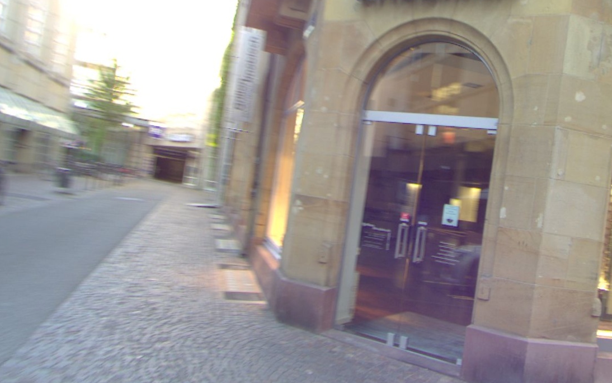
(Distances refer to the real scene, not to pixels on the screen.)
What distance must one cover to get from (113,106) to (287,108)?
108ft

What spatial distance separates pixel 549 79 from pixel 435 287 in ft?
18.7

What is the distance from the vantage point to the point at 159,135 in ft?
173

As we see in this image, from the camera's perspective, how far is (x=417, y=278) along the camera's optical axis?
10530 mm

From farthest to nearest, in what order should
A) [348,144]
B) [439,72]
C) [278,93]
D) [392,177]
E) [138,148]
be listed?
[138,148], [392,177], [278,93], [439,72], [348,144]

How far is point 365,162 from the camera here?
6150 mm

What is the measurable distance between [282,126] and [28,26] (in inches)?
933

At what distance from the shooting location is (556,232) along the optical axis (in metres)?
4.55

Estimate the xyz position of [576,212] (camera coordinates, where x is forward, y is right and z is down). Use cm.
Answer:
(458, 234, 18)

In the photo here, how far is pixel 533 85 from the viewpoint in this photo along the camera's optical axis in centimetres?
466

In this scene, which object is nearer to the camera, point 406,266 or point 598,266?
point 598,266

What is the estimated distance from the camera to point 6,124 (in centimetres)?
2694

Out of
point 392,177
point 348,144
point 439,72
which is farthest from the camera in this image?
point 392,177

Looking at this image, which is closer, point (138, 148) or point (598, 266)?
point (598, 266)

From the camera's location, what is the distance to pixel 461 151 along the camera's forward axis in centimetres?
1887

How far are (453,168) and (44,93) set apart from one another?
75.2 feet

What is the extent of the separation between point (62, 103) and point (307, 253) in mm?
34508

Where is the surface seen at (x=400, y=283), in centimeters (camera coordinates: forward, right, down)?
(966, 169, 156)

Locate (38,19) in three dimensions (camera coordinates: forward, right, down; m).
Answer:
(30.10, -13.77, -8.59)

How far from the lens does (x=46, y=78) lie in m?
32.1

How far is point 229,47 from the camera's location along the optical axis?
35.3 metres

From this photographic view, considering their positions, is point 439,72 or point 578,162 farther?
point 439,72

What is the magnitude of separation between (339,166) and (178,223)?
10.2m
